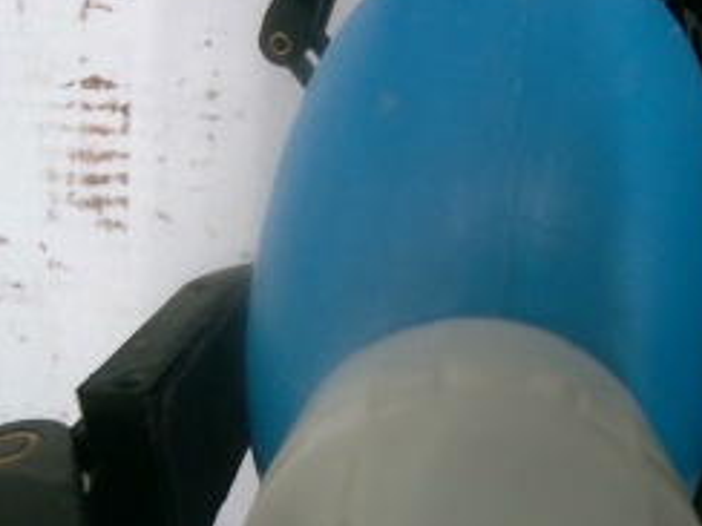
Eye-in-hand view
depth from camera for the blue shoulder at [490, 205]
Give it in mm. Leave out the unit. 74
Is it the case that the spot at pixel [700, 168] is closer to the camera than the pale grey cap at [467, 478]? no
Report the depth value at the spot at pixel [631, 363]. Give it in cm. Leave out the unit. 7.2
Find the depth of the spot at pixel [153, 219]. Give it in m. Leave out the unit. 0.322
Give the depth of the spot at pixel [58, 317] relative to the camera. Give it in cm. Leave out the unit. 33.7
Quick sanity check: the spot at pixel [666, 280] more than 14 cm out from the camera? no
